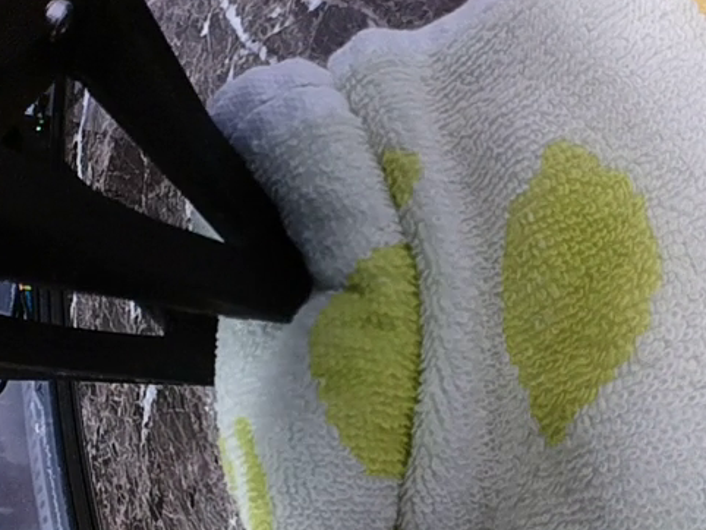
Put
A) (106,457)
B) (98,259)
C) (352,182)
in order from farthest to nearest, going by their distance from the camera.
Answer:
(106,457) → (352,182) → (98,259)

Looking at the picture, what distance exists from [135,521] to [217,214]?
0.161 m

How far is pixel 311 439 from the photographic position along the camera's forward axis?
0.227 feet

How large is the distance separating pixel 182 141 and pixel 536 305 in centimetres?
6.1

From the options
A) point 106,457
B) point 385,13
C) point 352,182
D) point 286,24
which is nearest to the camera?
point 352,182

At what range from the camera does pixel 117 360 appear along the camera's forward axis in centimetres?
9.3

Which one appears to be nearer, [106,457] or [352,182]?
[352,182]

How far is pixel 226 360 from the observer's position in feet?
0.276

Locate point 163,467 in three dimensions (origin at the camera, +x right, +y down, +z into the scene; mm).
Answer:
(-67, 72, 160)

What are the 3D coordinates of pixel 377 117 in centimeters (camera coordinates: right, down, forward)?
(0.4, -2.5, 8.3)

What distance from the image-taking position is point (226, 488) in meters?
0.134

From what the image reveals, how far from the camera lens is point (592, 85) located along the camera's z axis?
0.068 metres

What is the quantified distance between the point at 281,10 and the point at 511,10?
9.6 cm

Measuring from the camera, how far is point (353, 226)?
0.258 ft

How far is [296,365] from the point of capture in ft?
0.243

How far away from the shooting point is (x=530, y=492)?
0.219 ft

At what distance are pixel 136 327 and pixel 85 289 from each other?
0.460 ft

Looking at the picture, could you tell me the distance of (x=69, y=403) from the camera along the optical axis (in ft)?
0.793

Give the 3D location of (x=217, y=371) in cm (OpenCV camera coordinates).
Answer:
(-2.4, 1.9, 8.5)

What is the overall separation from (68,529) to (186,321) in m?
0.224

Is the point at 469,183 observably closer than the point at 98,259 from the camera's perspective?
No

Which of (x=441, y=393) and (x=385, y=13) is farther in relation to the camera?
(x=385, y=13)
